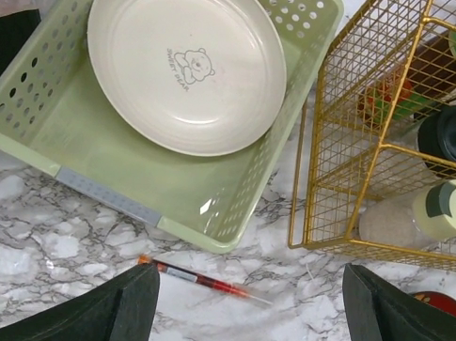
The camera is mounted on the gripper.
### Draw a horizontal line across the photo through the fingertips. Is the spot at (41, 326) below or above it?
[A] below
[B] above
[A]

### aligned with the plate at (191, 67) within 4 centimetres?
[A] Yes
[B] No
[B]

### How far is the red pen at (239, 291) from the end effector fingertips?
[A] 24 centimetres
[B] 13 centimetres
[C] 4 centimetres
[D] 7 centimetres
[A]

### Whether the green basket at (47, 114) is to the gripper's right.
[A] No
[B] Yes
[A]

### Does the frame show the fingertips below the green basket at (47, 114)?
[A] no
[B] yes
[B]

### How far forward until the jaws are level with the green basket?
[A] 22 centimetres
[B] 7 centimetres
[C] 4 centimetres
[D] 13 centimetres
[A]

